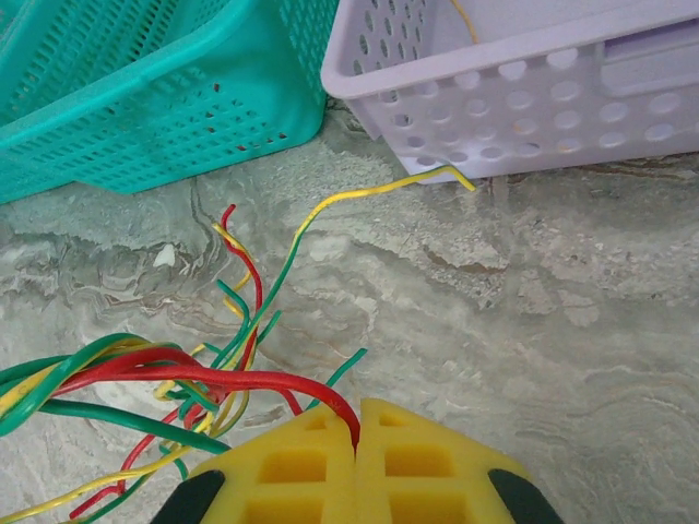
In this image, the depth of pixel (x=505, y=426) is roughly 6.2in.
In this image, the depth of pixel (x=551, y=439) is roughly 5.9in.
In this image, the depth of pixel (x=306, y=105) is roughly 9.8in.
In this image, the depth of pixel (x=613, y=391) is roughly 5.8in.
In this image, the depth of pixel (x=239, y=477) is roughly 2.5in.
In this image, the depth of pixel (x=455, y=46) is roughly 9.8in.
